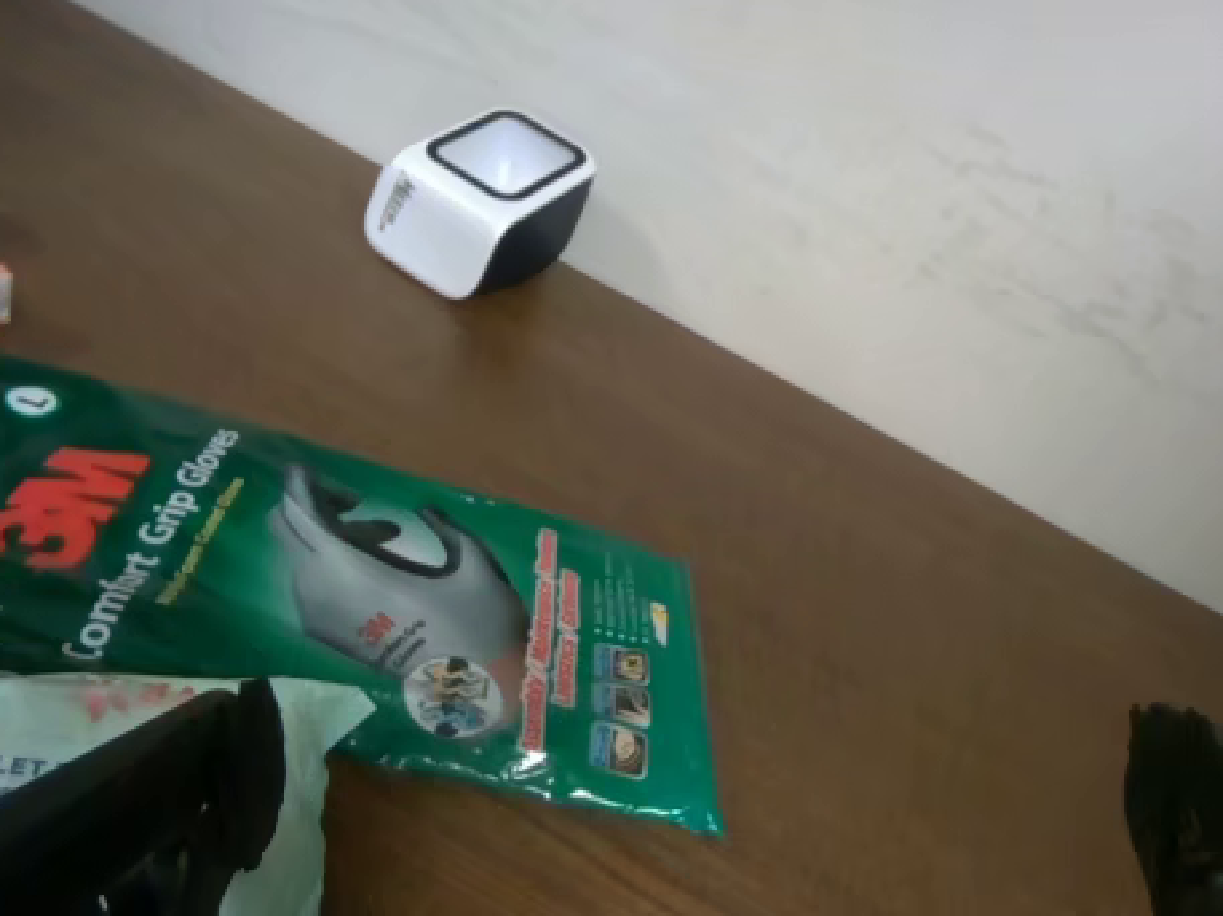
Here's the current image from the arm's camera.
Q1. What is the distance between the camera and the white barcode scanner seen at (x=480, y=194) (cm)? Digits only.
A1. 50.9

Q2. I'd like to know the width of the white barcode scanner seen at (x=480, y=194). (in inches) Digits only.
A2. 4.8

